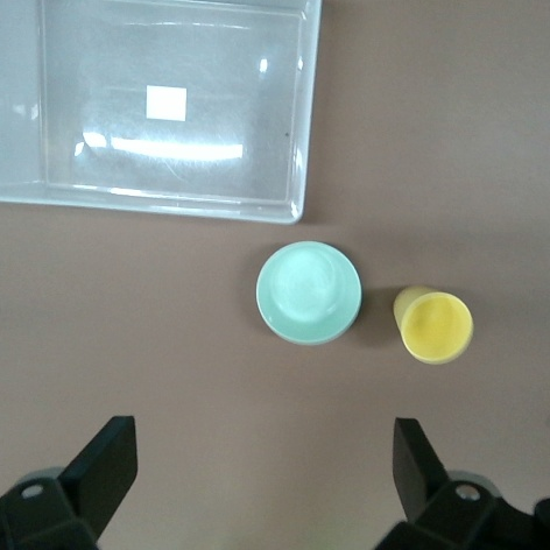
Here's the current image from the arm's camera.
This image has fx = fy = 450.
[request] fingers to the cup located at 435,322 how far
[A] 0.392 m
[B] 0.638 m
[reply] A
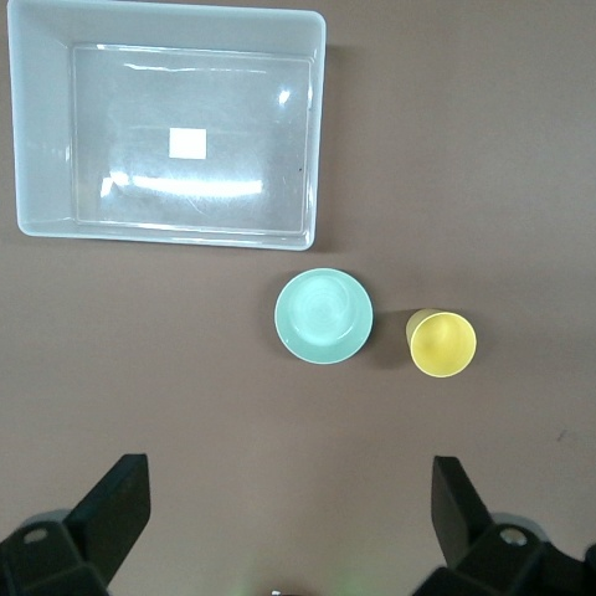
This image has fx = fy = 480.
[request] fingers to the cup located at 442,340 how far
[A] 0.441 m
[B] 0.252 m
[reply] A
